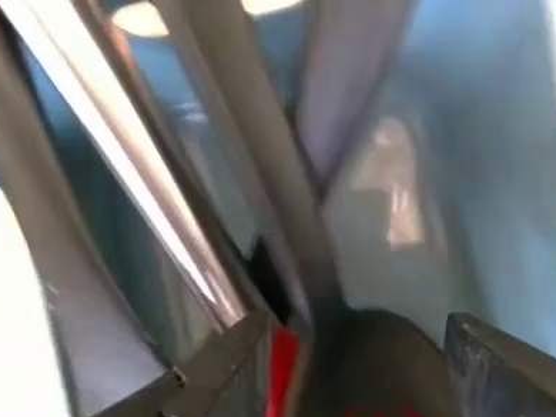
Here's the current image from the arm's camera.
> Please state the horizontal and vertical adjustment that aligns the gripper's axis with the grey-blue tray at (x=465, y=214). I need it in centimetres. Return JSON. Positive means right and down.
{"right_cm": 4.3, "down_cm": -0.9}
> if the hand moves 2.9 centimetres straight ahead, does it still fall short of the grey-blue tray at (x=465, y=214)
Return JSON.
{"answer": true}
